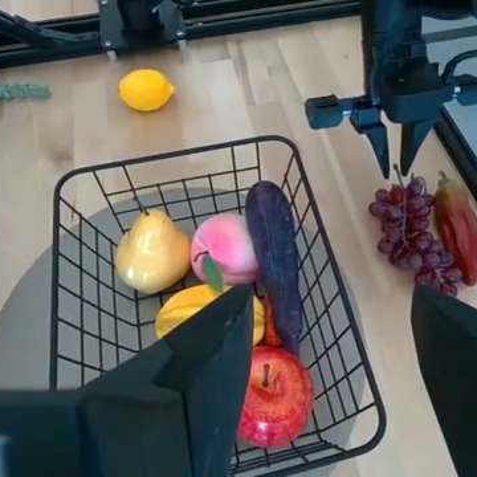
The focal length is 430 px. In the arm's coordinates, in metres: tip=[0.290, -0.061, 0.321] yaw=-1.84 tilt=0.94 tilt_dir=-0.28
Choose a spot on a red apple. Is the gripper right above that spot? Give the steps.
Red apple: pixel (276, 396)
Spot straight below the gripper: (294, 455)
Gap right in the picture ≈ -0.015 m
Gap up in the picture ≈ 0.037 m
Picture right, in the arm's axes = (cos(yaw), sin(yaw)) = (cos(-1.84), sin(-1.84)) = (-0.266, -0.964)
Picture up, in the arm's axes = (-sin(yaw), cos(yaw)) = (0.964, -0.266)
Move = gap right × picture right + gap up × picture up = -0.015 × (-0.266, -0.964) + 0.037 × (0.964, -0.266) = (0.040, 0.005) m
Goal = tip + move = (0.290, -0.061) + (0.040, 0.005) = (0.330, -0.056) m
Length of the move = √(0.040² + 0.005²) = 0.040 m
Lined up (within 0.02 m)? 0.040 ≥ 0.02, so no
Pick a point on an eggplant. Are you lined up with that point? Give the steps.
Eggplant: pixel (270, 252)
Spot straight below the gripper: (294, 455)
Gap right in the picture ≈ -0.022 m
Gap up in the picture ≈ 0.162 m
Picture right, in the arm's axes = (cos(yaw), sin(yaw)) = (cos(-1.84), sin(-1.84)) = (-0.266, -0.964)
Picture up, in the arm's axes = (-sin(yaw), cos(yaw)) = (0.964, -0.266)
Move = gap right × picture right + gap up × picture up = -0.022 × (-0.266, -0.964) + 0.162 × (0.964, -0.266) = (0.162, -0.022) m
Goal = tip + move = (0.290, -0.061) + (0.162, -0.022) = (0.452, -0.083) m
Length of the move = √(0.162² + (-0.022)²) = 0.163 m
Lined up (within 0.02 m)? 0.163 ≥ 0.02, so no
